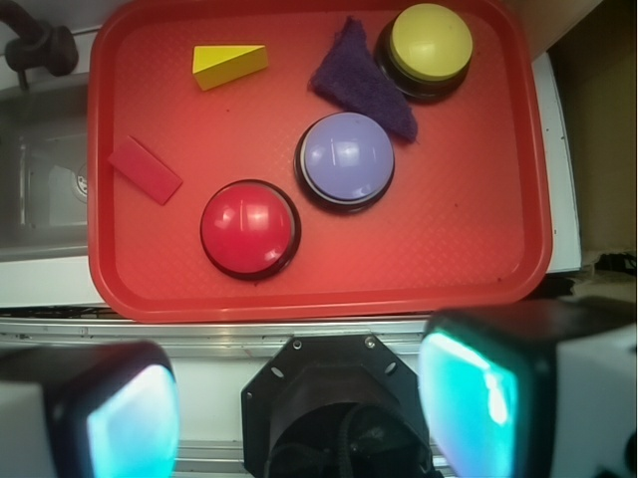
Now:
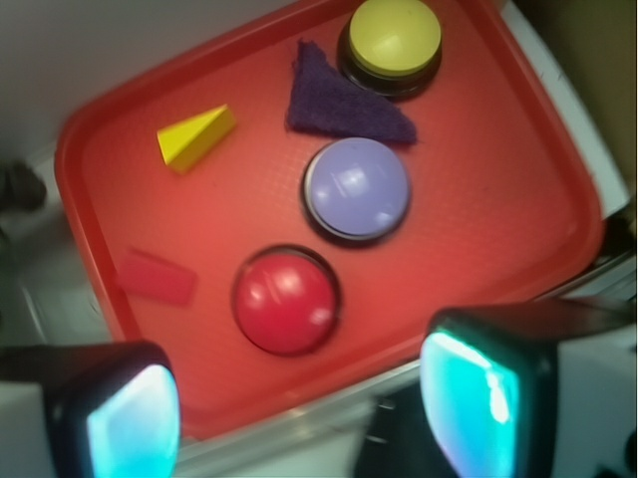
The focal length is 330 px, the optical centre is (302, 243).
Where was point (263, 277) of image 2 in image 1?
[238, 204]
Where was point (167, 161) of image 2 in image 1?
[195, 75]
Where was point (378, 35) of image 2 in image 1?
[416, 37]
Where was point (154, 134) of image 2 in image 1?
[192, 48]
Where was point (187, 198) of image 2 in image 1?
[199, 113]
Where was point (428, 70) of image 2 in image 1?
[448, 84]
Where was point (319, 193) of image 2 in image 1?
[314, 152]
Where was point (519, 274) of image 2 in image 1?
[455, 287]
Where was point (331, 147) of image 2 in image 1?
[338, 115]
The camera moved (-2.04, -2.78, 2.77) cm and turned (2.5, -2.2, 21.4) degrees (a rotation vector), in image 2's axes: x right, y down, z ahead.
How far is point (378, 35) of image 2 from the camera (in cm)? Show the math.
Match in image 1: (416, 37)
Lens distortion: too large to triangulate
Estimated depth ≈ 24.7 cm
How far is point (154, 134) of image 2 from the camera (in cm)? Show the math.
Match in image 1: (192, 48)
Lens distortion: too large to triangulate
Estimated depth ≈ 28.5 cm
